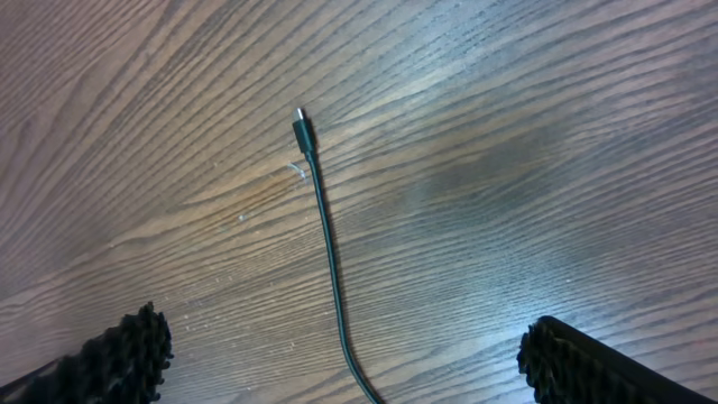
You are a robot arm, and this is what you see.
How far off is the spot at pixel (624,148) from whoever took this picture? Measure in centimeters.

18.6

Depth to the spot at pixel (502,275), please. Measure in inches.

8.7

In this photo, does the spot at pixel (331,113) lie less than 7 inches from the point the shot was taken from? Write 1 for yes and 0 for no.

0

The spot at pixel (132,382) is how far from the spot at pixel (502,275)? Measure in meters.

0.197

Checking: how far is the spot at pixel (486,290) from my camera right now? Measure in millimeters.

225

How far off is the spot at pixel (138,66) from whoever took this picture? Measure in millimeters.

256

